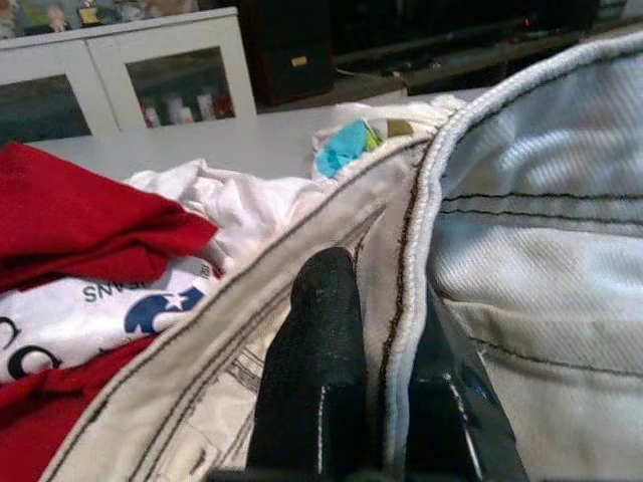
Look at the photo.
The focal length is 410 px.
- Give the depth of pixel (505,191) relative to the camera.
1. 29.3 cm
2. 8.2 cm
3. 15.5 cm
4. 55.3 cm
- 2
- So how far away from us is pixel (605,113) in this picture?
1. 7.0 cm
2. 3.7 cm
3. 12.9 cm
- 1
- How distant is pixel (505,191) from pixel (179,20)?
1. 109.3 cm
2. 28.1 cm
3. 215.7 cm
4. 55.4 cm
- 1
